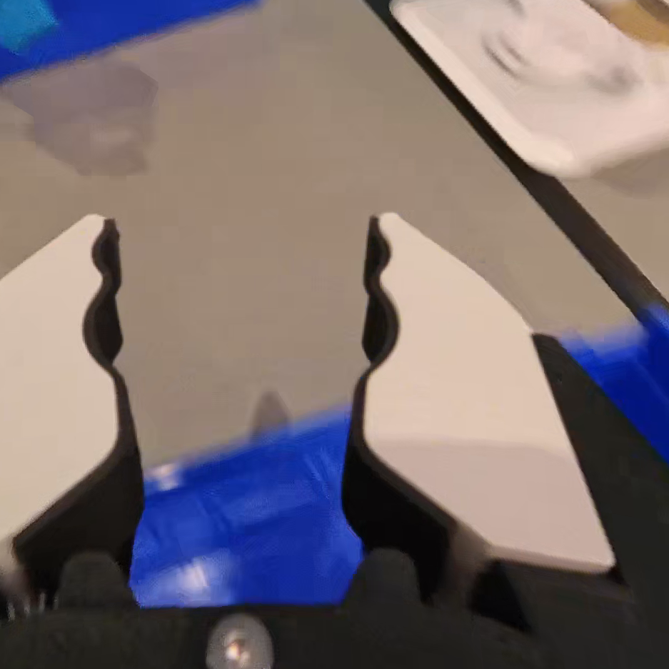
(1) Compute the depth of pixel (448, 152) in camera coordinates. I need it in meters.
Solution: 0.417 m
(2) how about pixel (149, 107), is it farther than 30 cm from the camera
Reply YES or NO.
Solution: YES
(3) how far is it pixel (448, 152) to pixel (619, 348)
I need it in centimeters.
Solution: 21.9 cm
